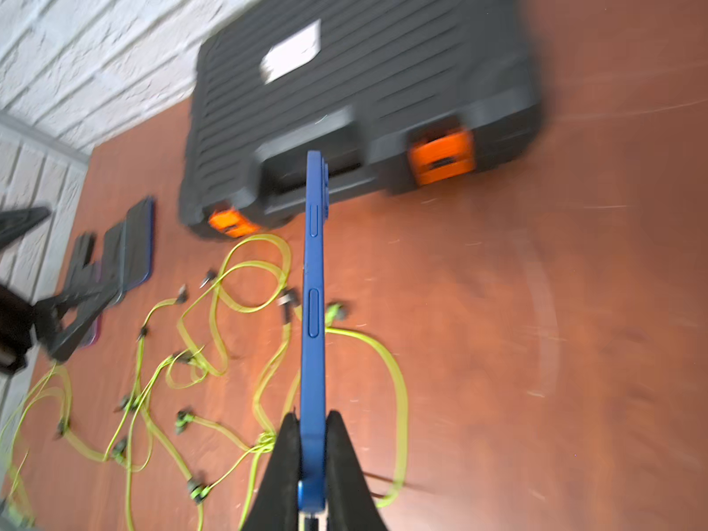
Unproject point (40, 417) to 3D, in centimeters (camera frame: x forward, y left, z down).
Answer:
(46.6, 56.1, 25.6)

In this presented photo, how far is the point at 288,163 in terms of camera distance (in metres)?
0.29

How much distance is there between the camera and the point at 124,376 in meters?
0.40

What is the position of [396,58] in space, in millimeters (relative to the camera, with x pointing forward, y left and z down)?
(242, -32, -154)

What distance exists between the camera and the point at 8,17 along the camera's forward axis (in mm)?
383

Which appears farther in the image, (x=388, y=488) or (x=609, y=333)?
(x=388, y=488)

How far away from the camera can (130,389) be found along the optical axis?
389 millimetres

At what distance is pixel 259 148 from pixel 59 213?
0.69 m

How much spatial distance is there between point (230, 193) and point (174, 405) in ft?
0.85

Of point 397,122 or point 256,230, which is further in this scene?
point 256,230

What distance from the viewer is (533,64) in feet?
0.69

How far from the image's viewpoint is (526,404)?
0.23 metres

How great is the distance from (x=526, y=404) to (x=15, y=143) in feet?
3.25

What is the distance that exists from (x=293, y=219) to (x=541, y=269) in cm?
23.8

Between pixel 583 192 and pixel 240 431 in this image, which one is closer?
pixel 583 192

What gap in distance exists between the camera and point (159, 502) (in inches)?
12.77

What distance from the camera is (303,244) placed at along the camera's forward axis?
32.9 centimetres
